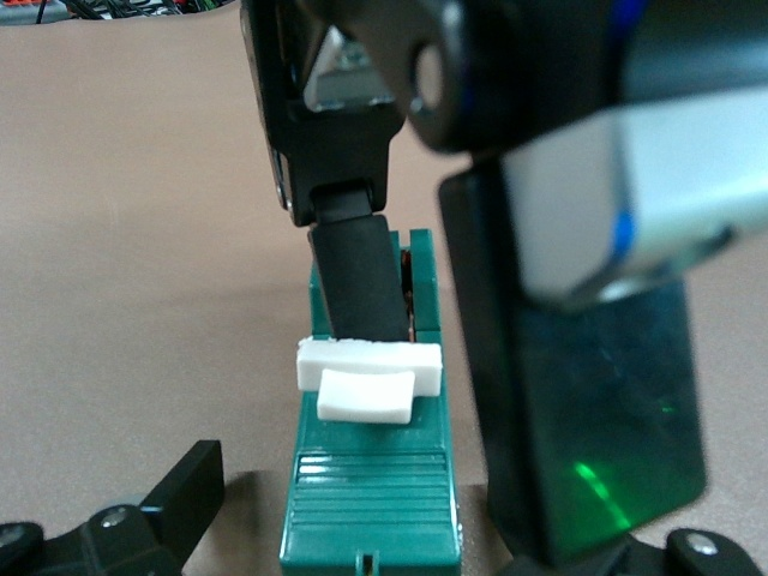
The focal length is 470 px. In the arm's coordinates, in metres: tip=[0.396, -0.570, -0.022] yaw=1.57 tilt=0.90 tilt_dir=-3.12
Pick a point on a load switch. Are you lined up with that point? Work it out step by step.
Load switch: pixel (373, 497)
Spot straight below the gripper: (358, 469)
Offset right in the image ≈ 0.009 m
Offset up in the image ≈ -0.028 m
Image right, in the arm's axes = (cos(yaw), sin(yaw)) = (cos(1.57), sin(1.57)) = (0.001, 1.000)
Image up, in the arm's axes = (-sin(yaw), cos(yaw)) = (-1.000, 0.001)
Move = offset right × image right + offset up × image up = 0.009 × (0.001, 1.000) + (-0.028) × (-1.000, 0.001) = (0.028, 0.009) m
Goal = tip + move = (0.396, -0.570) + (0.028, 0.009) = (0.424, -0.561) m
Distance to move = √(0.028² + 0.009²) = 0.029 m
Lined up (within 0.02 m)? 0.029 ≥ 0.02, so no
